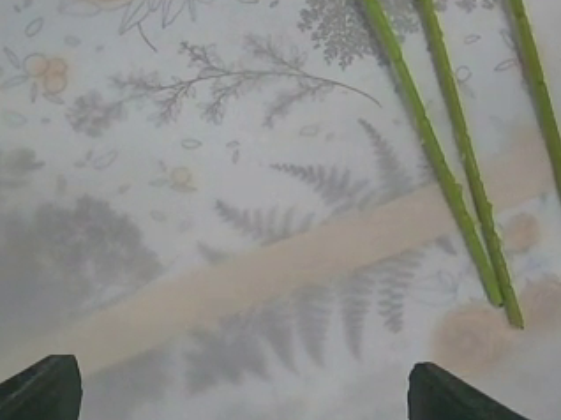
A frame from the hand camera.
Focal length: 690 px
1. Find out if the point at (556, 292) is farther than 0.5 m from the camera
Nope
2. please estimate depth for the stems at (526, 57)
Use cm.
31.7 cm
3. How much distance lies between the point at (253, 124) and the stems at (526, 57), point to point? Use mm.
125 mm
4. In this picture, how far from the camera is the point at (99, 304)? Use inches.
11.6 in
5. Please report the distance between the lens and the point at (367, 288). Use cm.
31.9 cm
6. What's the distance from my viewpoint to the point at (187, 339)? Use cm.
30.4 cm
